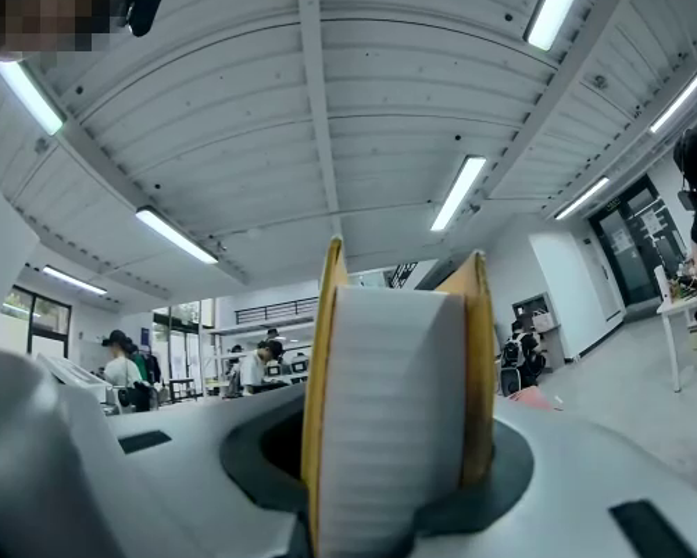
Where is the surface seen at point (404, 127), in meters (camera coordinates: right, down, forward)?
(0.455, -1.335, 1.532)

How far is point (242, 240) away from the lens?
8.911 feet

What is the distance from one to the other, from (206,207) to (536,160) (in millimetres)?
4049

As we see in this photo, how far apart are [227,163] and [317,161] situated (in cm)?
81.4

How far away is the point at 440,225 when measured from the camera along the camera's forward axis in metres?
2.42

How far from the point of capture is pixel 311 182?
203.1 cm

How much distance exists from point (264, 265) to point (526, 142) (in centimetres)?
400.6

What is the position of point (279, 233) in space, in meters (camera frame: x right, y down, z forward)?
(-0.924, -0.595, 2.740)

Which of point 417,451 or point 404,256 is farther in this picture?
point 404,256

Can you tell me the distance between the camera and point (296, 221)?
8.235 ft

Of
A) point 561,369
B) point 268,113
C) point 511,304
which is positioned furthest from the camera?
point 511,304

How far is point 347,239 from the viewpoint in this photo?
324.2cm

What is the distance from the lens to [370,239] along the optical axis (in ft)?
10.97

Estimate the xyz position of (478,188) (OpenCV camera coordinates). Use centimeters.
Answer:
(174.4, -125.8, 236.9)

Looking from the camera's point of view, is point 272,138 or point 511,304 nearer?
point 272,138

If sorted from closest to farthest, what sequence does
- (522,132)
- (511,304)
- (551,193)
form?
(522,132)
(551,193)
(511,304)

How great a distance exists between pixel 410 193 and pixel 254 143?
1794 mm

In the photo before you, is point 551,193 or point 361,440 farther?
point 551,193

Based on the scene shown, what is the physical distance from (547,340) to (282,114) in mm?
4540

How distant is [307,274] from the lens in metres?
3.71

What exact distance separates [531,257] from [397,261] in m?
2.49

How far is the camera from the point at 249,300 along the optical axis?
16.606 ft

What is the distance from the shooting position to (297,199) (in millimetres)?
2225
